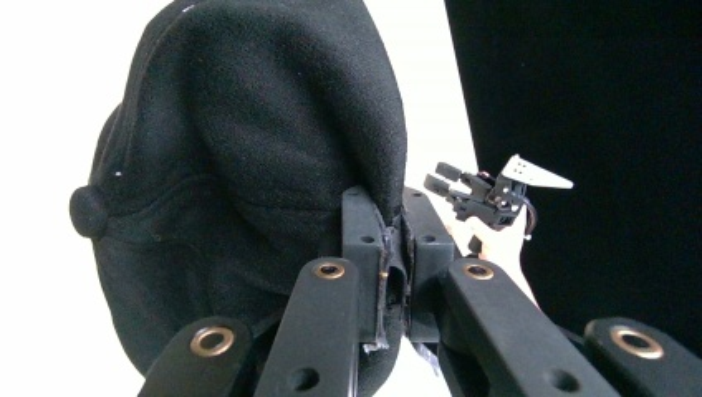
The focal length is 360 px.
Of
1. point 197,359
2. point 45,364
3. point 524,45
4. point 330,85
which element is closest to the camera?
point 197,359

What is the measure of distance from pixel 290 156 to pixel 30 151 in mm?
292

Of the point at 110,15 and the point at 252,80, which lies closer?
the point at 252,80

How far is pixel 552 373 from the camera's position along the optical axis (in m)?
0.050

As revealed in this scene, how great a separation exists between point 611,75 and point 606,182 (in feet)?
1.027

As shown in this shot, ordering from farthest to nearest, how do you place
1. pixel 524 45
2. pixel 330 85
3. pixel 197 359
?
pixel 524 45
pixel 330 85
pixel 197 359

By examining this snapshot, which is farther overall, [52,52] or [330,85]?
[52,52]

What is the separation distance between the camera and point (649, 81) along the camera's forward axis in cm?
96.7

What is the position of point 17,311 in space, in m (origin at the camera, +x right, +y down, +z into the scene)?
(-0.256, 0.087, 0.274)

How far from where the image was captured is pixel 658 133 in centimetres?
97.1

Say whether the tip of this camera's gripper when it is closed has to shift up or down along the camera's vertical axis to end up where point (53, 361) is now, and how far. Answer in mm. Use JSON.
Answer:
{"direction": "down", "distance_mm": 123}

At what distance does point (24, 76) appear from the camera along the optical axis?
11.44 inches

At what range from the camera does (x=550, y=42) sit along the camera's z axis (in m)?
1.132

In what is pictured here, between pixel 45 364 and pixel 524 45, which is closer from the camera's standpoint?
pixel 45 364

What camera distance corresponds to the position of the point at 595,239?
1120 millimetres

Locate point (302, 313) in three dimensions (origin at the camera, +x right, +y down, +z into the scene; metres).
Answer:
(-0.008, 0.020, 0.062)

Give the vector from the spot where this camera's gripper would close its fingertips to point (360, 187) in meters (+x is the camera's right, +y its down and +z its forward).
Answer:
(-0.007, -0.011, 0.010)

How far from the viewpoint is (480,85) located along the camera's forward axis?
1.322 meters

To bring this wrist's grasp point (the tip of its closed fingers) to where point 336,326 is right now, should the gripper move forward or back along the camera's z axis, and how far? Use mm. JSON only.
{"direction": "back", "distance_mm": 55}

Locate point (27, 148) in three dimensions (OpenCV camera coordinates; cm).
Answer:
(-26.0, -4.1, 28.6)

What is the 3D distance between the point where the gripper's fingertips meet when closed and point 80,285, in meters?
0.309

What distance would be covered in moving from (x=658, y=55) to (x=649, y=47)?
3.2 cm

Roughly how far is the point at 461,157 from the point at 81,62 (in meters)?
0.584

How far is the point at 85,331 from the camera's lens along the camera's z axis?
299mm

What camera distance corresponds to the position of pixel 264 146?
0.121 metres

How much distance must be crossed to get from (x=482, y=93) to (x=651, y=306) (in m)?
0.855

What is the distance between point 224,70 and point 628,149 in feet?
4.077
